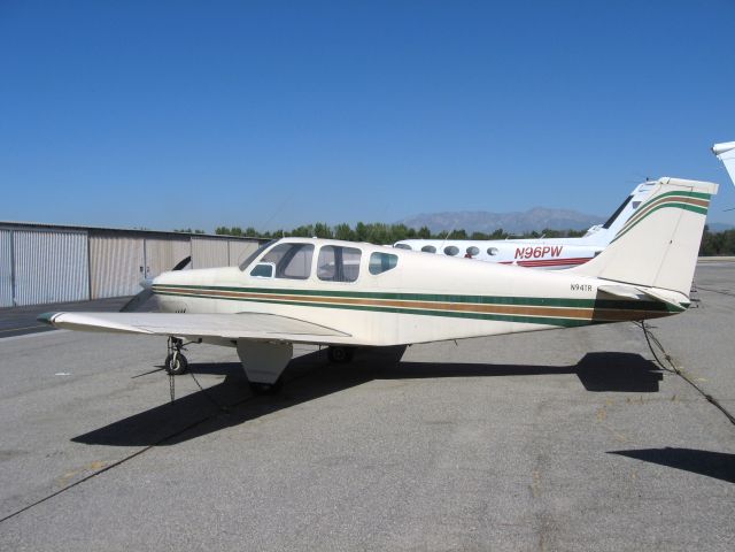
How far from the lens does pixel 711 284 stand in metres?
30.1

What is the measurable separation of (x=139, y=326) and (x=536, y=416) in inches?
165

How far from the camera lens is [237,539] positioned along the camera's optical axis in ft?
12.2

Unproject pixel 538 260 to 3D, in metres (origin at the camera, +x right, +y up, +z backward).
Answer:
(6.88, 0.63, -23.83)

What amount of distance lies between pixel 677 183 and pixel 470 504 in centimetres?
538

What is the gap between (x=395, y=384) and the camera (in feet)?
26.4

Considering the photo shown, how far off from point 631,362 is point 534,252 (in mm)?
15029

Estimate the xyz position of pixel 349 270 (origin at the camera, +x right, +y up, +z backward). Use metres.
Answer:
(-0.24, 0.07, -8.11)

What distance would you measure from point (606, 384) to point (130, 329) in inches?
232

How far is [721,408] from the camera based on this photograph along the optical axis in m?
6.45

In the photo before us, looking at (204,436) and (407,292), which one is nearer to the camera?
(204,436)

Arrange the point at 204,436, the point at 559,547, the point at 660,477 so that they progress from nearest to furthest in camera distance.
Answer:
the point at 559,547, the point at 660,477, the point at 204,436

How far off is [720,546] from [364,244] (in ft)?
18.5

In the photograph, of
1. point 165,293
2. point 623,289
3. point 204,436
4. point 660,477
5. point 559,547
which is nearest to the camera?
point 559,547

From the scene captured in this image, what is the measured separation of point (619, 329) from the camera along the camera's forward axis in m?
13.9

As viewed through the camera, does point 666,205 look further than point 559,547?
Yes

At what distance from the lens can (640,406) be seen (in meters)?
6.62

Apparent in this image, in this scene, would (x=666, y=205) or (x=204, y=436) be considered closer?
(x=204, y=436)

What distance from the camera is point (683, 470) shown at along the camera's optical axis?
4684 mm

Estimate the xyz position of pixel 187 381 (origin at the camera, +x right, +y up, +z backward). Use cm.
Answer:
(-255, -149, -838)

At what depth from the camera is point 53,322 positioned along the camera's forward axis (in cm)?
532

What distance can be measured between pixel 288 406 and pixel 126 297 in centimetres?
2212

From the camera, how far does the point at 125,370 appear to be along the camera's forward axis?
9227 millimetres
